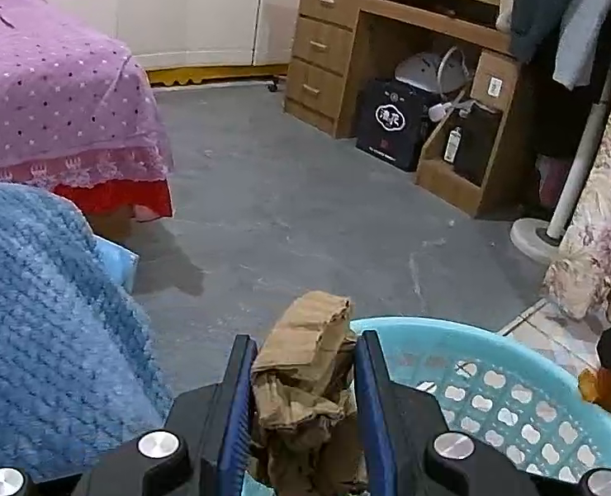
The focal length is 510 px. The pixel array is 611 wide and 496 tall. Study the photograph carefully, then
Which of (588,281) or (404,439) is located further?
(588,281)

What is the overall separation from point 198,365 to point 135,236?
1.557 feet

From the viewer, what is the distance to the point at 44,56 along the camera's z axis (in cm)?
85.5

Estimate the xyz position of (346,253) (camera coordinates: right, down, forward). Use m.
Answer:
(0.108, 0.015, 1.350)

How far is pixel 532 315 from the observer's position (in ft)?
4.010

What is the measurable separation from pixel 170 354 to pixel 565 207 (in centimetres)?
124.1

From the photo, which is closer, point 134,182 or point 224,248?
point 134,182

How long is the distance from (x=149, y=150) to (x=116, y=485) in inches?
39.79

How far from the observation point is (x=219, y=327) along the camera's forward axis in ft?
3.381

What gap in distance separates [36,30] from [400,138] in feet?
4.366

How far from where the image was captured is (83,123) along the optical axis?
35.55 inches

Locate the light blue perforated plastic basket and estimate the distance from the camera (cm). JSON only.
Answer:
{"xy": [536, 403], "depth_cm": 32.2}

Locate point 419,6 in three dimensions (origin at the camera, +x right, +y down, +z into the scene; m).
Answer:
(0.424, -0.896, 1.716)

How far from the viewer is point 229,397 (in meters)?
0.093

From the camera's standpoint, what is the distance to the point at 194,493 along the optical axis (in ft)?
0.229

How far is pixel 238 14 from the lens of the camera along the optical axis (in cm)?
244.0

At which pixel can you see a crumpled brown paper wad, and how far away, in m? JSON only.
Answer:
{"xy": [308, 409], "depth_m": 0.106}

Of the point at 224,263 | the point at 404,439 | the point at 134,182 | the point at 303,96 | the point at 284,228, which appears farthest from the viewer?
the point at 303,96

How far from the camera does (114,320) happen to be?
1.266 ft
